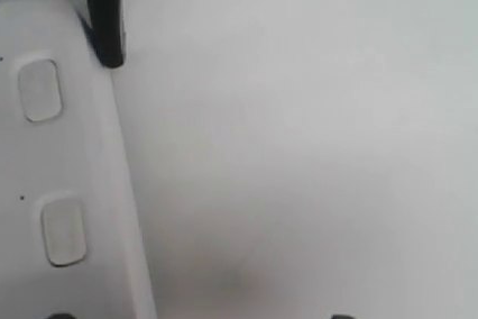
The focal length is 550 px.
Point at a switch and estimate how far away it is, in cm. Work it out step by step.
Pixel: (63, 226)
Edge pixels: (58, 199), (69, 265)
Apparent span = sqrt((69 - 58)**2 + (265 - 199)**2) = 67 px
True span ~ 1.8 cm
Distance from the camera = focal length * true span / apparent span = 550 * 1.8 / 67 = 14.8 cm
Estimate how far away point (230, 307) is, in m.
0.17
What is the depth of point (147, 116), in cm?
18.2
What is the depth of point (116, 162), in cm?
16.2
